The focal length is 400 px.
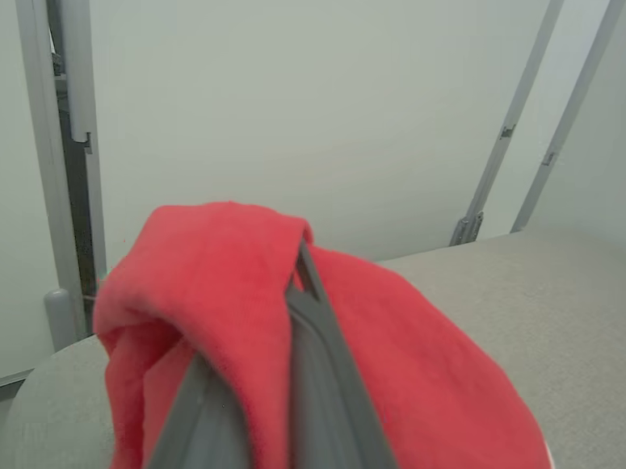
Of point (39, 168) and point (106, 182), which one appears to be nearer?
point (39, 168)

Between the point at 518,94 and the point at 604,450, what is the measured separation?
90.0 centimetres

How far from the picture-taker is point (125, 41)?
49.2cm

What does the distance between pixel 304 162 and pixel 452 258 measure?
321 millimetres

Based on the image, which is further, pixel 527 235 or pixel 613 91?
pixel 613 91

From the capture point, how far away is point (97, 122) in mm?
522

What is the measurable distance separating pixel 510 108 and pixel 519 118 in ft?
0.20

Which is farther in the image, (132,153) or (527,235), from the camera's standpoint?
(527,235)

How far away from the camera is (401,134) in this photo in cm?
88.1

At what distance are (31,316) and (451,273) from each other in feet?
2.22

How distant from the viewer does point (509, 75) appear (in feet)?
3.21

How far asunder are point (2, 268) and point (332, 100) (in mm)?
608

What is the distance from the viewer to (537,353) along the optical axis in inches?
19.29

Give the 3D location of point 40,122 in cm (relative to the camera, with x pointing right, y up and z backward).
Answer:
(-35.8, 14.8, -47.9)

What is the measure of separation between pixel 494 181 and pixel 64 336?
3.849 feet

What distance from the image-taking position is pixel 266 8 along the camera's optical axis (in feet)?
1.88

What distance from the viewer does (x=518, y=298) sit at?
0.59 metres

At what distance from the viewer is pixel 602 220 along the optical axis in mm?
976

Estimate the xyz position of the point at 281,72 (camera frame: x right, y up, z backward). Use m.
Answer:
(-0.054, 0.270, -0.643)

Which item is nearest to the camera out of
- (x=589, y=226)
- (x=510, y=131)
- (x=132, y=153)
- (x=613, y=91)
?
(x=132, y=153)

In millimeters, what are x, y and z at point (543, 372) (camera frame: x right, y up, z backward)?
(255, -154, -463)

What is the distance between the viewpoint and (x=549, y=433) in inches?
15.47

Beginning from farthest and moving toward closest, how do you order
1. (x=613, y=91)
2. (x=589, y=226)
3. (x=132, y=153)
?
(x=589, y=226) → (x=613, y=91) → (x=132, y=153)
